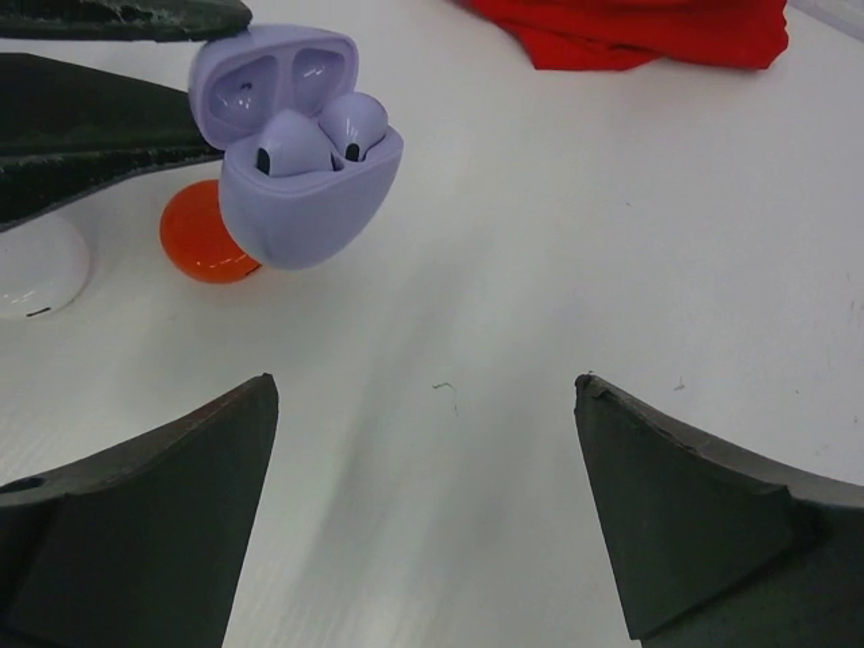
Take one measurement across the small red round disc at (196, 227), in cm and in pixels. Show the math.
Physical size ≈ 4.6 cm
Edges: (178, 192), (225, 282)
Apparent size = √((225 − 178)² + (282 − 192)²) = 102 px
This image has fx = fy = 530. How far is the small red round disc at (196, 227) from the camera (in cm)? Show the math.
Distance from the camera = focal length × physical size ÷ apparent size = 530 × 4.6 ÷ 102 = 23.9 cm
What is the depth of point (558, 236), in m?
0.286
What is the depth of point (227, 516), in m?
0.112
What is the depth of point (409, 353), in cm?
24.7
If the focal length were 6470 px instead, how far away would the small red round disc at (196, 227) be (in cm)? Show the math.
Distance from the camera = focal length × physical size ÷ apparent size = 6470 × 4.6 ÷ 102 = 291.8 cm
